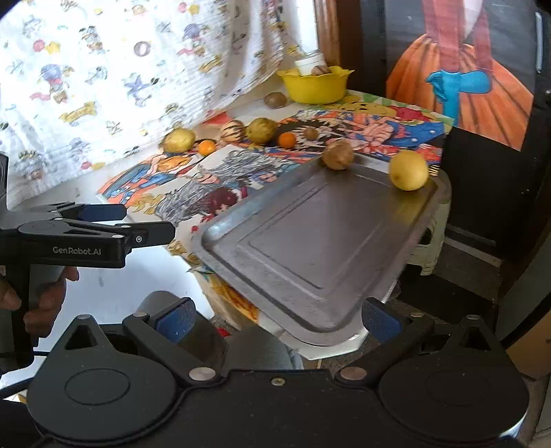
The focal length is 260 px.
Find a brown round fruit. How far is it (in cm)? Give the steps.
Position in the image: (337, 158)
Opposite edges: (328, 145), (349, 166)
Size in pixels = √((349 − 328)² + (166 − 145)²) = 30 px
True size ≈ 4.4 cm
Depth = focal length × true size / size in pixels = 260 × 4.4 / 30 = 38.1 cm
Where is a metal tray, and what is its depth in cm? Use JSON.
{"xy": [322, 240], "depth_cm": 27.4}
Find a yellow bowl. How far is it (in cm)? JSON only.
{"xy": [324, 89], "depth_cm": 59.3}
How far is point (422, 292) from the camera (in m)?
0.887
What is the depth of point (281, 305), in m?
0.219
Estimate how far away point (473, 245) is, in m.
0.971
